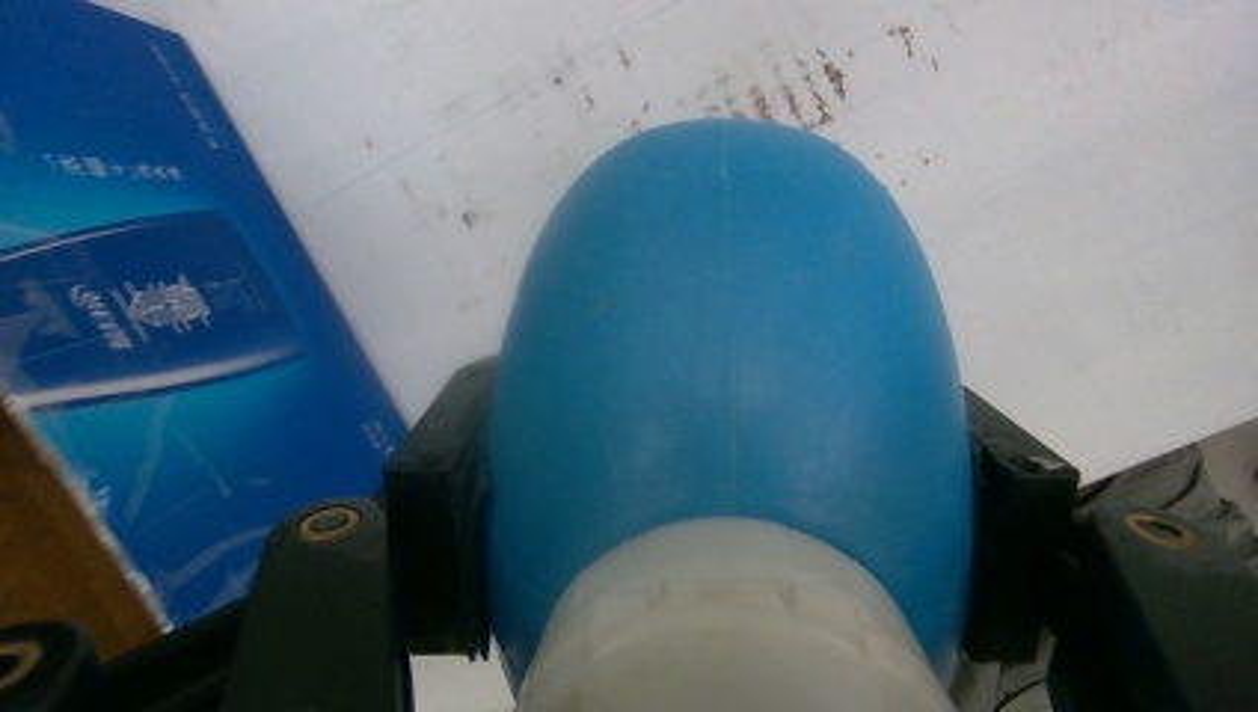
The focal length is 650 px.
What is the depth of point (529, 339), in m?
0.08
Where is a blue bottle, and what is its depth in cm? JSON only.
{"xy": [731, 387], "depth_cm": 7.0}
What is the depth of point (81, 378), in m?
0.18
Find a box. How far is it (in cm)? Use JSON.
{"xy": [197, 399], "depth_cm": 21.3}
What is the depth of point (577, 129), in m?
0.30
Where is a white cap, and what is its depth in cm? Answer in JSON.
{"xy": [728, 618], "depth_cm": 5.2}
